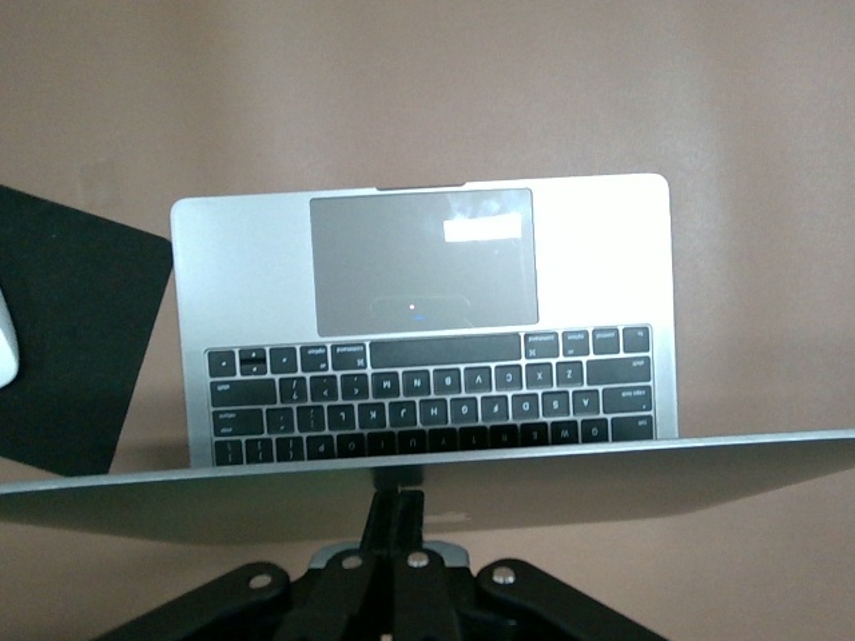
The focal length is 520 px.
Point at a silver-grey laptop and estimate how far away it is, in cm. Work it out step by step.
Pixel: (468, 321)
Edge pixels: (182, 338), (673, 310)
Size in pixels = √((673 − 182)² + (338 − 310)²) = 492 px
Actual size ≈ 29.9 cm
Distance = focal length × actual size ÷ size in pixels = 520 × 29.9 ÷ 492 = 31.6 cm
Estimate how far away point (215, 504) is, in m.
0.17
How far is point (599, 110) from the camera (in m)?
0.32
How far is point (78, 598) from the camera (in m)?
0.32
